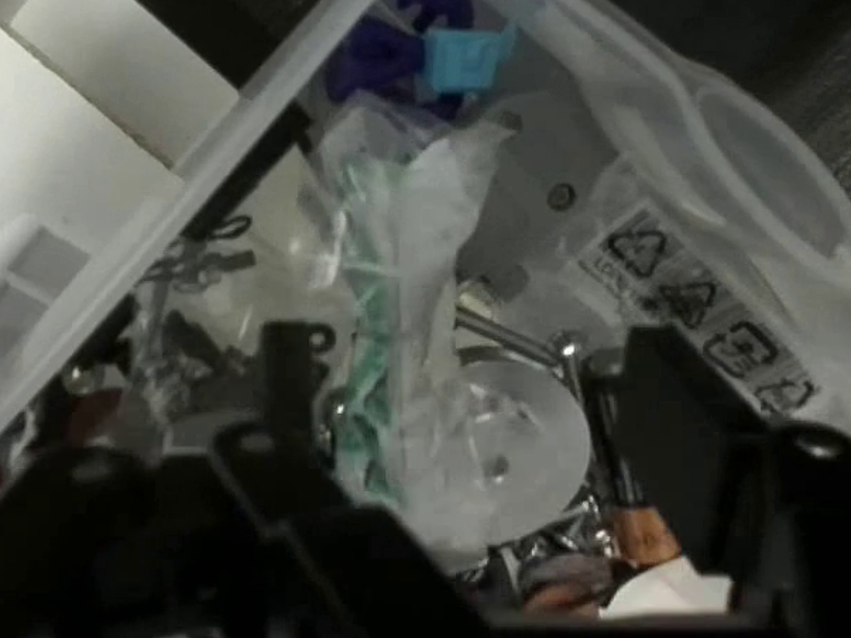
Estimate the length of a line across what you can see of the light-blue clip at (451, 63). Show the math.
Physical span ≈ 1.4 cm
Endpoints: (425, 63), (500, 63)
Apparent span = 500 - 425 = 75 px
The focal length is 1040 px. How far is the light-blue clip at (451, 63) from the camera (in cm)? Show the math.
Depth = focal length * physical span / apparent span = 1040 * 1.4 / 75 = 19.4 cm
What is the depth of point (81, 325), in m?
0.17
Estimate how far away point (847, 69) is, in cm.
110.3
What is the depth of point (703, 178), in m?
0.18
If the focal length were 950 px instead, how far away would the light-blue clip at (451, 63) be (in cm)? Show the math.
Depth = focal length * physical span / apparent span = 950 * 1.4 / 75 = 17.7 cm
